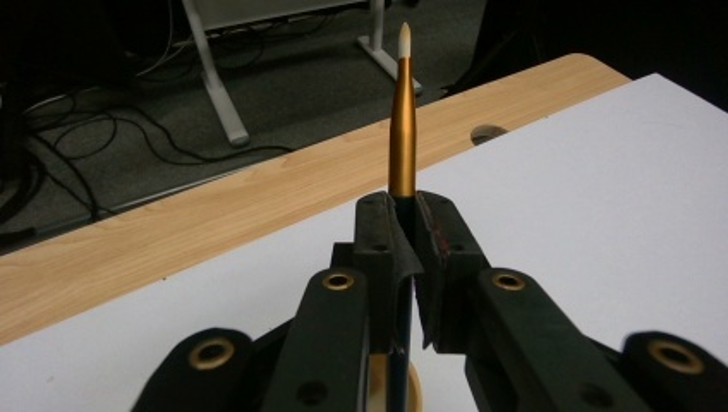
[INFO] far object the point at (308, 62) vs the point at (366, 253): the point at (308, 62)
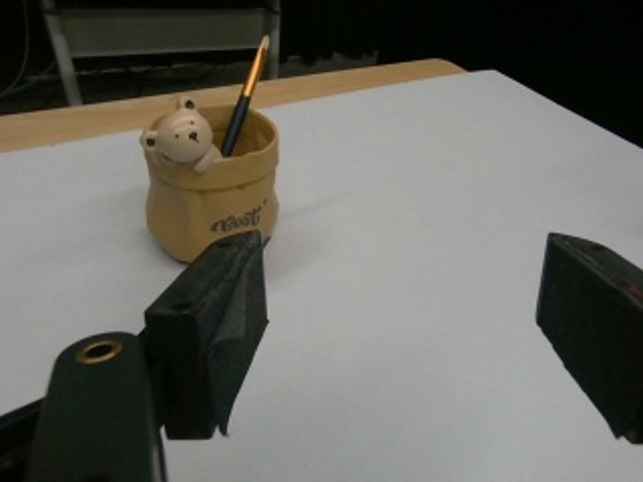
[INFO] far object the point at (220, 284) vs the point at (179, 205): the point at (179, 205)
